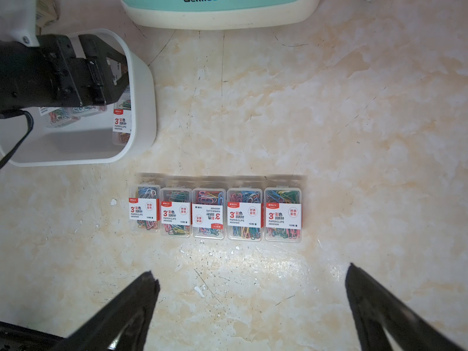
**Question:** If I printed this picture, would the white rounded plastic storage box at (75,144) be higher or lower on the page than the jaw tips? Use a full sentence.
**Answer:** The white rounded plastic storage box at (75,144) is higher in the picture.

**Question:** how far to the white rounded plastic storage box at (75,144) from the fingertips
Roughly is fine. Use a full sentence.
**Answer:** The distance separating the white rounded plastic storage box at (75,144) from the fingertips is 0.41 metres.

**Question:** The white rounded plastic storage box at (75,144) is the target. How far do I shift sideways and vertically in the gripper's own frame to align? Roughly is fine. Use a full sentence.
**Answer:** The gripper should go 0.32 metres to the left and 0.03 metres down.

